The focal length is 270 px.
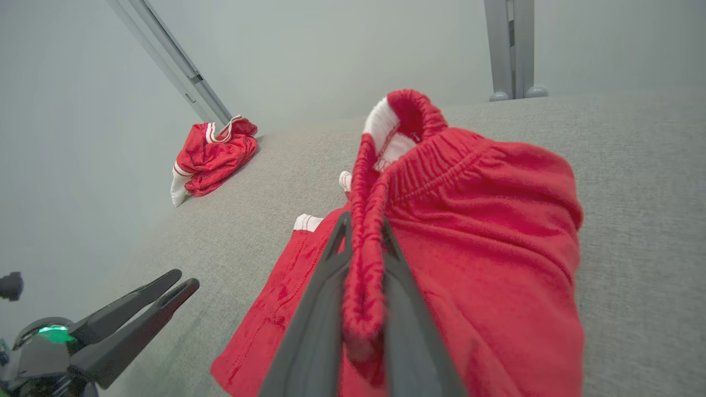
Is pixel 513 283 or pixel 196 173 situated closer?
pixel 513 283

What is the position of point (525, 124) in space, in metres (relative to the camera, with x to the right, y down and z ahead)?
(0.170, -0.072, 0.264)

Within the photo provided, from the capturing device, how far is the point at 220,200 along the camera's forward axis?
417mm

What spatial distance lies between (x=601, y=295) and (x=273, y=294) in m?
0.210

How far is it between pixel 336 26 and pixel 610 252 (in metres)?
0.676

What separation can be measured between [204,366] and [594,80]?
716 mm

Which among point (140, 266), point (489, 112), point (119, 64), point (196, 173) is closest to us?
point (489, 112)

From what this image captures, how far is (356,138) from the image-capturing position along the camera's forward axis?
0.385 meters

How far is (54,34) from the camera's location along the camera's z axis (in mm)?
656

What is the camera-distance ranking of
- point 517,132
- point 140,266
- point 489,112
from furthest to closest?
1. point 140,266
2. point 489,112
3. point 517,132

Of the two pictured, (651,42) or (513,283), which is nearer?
(513,283)

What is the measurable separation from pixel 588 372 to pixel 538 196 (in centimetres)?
8.9

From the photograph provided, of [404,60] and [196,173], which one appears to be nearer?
[196,173]

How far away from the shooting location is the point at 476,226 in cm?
11.3

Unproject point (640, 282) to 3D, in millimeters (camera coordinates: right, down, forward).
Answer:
(150, 44, 135)

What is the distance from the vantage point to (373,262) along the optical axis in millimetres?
78

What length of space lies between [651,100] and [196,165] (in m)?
0.578

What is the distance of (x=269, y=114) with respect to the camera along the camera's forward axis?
982 millimetres

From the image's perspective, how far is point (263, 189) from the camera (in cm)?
38.0

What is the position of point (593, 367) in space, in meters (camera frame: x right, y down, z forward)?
(0.112, 0.079, 0.121)

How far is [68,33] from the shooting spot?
2.228ft

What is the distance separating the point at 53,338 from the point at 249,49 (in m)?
0.830

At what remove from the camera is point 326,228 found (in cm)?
24.3
